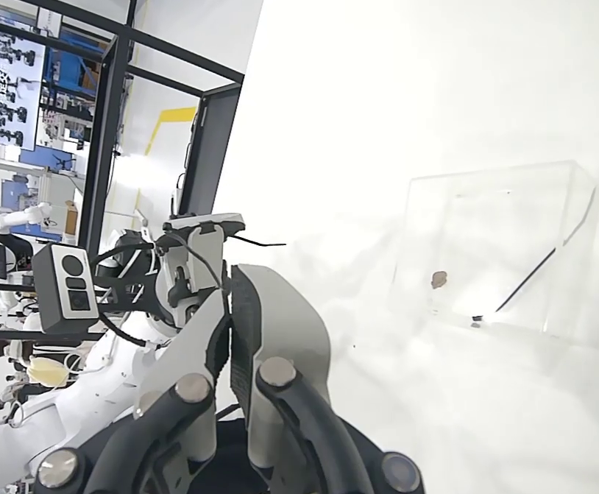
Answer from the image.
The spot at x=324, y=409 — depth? It's about 7.7 cm away.
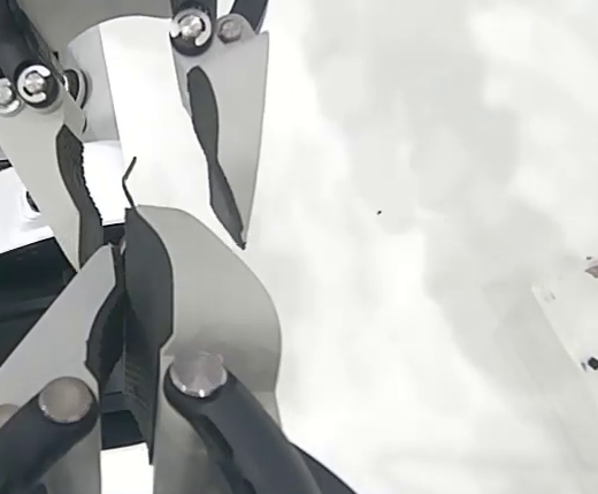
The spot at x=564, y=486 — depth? It's about 28.6 cm away.
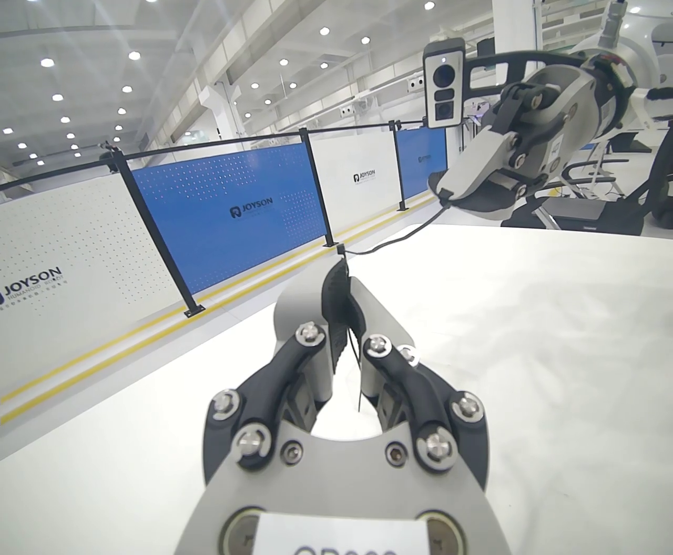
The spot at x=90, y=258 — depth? It's about 146.8 cm away.
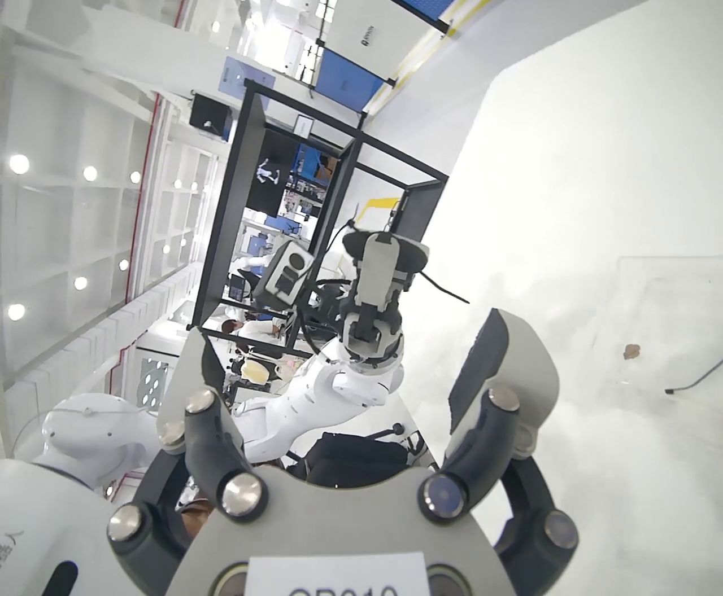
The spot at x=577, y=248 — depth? It's about 27.3 cm away.
